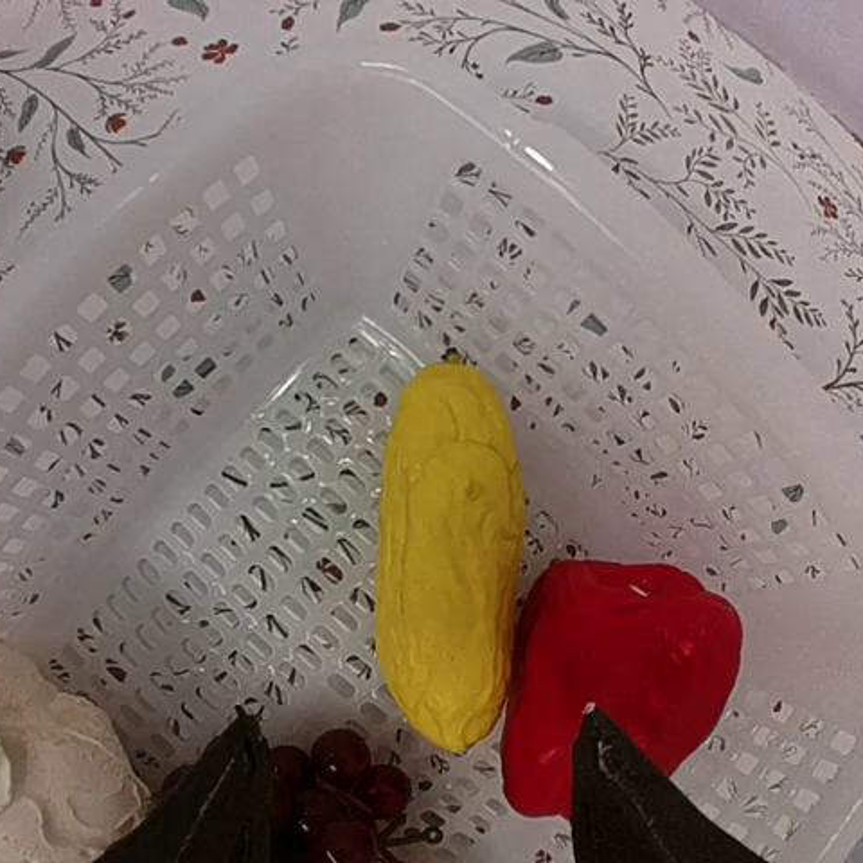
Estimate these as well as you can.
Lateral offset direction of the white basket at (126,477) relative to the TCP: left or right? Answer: left
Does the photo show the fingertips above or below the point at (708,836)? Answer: above
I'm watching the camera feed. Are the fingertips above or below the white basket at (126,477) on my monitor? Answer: below
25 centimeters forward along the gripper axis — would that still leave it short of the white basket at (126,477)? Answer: nope
